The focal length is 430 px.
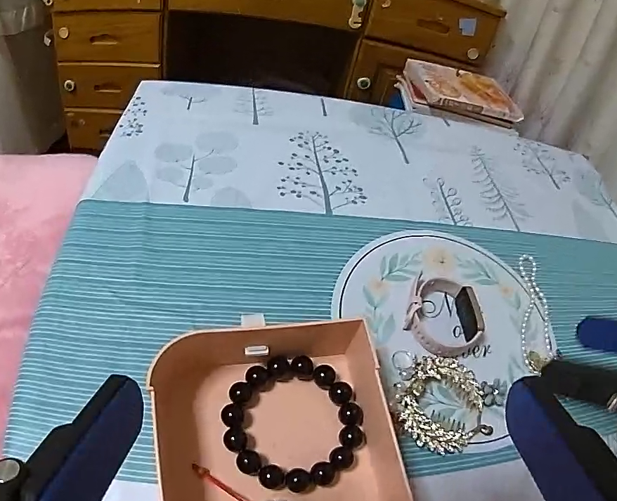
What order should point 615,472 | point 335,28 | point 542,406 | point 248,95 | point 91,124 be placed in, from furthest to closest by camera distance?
1. point 91,124
2. point 335,28
3. point 248,95
4. point 542,406
5. point 615,472

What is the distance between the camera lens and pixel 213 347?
25.1 cm

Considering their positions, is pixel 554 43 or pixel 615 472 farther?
pixel 554 43

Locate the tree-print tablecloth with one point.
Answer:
[196, 287]

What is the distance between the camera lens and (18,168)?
53.4 centimetres

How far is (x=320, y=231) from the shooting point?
0.373 metres

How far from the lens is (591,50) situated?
65.6 centimetres

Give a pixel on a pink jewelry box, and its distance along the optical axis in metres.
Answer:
[266,331], 0.251 metres

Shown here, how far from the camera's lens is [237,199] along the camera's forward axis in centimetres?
38.1

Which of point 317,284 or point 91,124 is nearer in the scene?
point 317,284

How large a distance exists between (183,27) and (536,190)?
3.267 feet

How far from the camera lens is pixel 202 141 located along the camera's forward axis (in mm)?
426

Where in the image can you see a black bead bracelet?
(292, 422)

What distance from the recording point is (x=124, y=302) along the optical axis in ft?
0.967

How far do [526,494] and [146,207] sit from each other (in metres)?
0.381

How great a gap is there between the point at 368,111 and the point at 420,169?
0.116 metres

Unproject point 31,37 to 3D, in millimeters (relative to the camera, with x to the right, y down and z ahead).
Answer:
(-792, -608, 934)

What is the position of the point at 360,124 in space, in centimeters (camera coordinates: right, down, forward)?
(6.0, -14.9, 49.3)

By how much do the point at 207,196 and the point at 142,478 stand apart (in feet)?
0.797

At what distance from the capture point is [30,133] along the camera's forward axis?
1.077m
